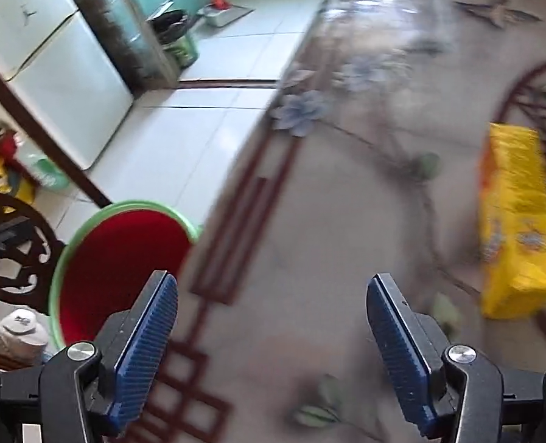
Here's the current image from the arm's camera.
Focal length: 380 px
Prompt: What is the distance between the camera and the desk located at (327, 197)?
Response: 12.7 inches

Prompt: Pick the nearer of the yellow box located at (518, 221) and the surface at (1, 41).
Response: the yellow box located at (518, 221)

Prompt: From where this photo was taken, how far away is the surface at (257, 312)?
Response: 11.3 inches

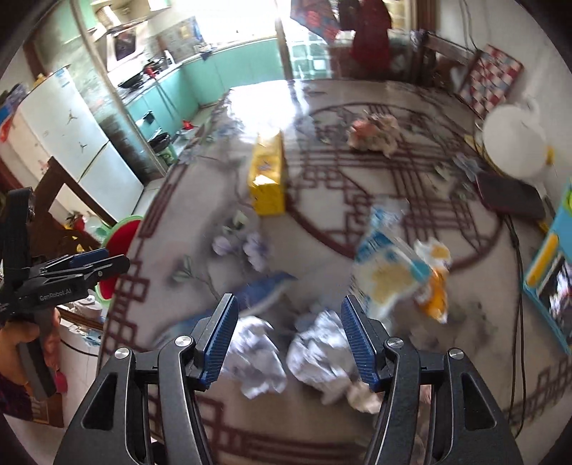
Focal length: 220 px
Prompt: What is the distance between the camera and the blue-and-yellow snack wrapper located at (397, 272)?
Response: 7.9 inches

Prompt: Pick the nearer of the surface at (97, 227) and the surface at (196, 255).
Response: the surface at (196, 255)

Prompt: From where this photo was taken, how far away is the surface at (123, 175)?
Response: 55.8 inches

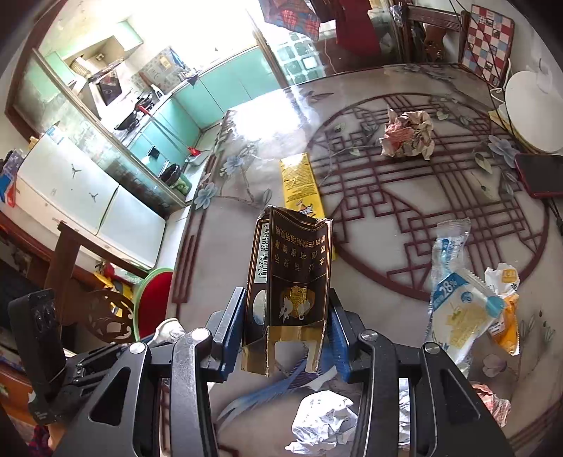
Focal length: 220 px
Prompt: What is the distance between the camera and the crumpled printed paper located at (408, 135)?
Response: 9.1 inches

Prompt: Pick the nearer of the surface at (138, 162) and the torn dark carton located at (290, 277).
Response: the torn dark carton located at (290, 277)

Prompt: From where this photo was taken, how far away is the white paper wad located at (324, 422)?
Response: 4.9 inches

